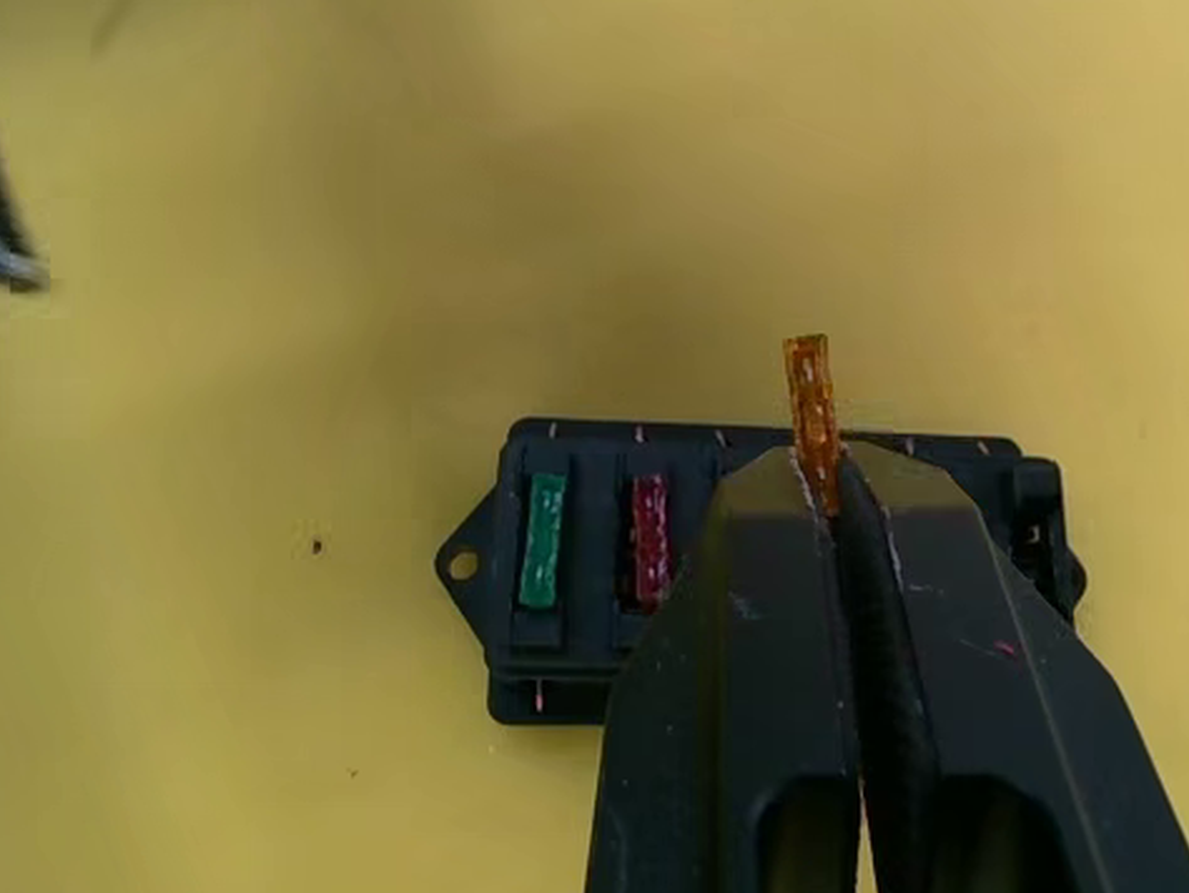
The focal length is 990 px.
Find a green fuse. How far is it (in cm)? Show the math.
Pixel: (545, 510)
Opposite edges: (536, 609), (548, 474)
Size in pixels = sqrt((548 - 536)**2 + (609 - 474)**2) = 136 px
True size ~ 2.1 cm
Depth = focal length * true size / size in pixels = 990 * 2.1 / 136 = 15.3 cm
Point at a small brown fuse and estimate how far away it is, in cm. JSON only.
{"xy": [808, 349], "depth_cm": 10.6}
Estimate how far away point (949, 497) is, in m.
0.080
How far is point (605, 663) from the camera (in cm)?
15.1
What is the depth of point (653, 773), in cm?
6.1
